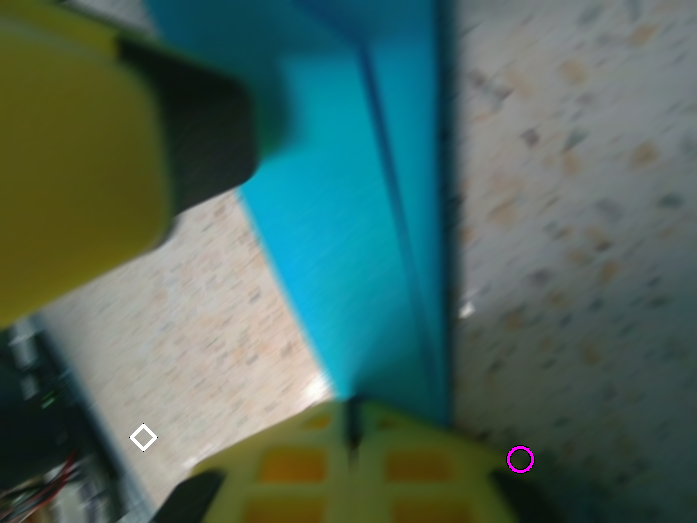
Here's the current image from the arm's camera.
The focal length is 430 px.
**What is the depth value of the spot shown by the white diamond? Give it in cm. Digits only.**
23.4

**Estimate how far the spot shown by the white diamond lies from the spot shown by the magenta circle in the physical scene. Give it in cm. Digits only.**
22.7

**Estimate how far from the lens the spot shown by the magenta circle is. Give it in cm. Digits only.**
6.9

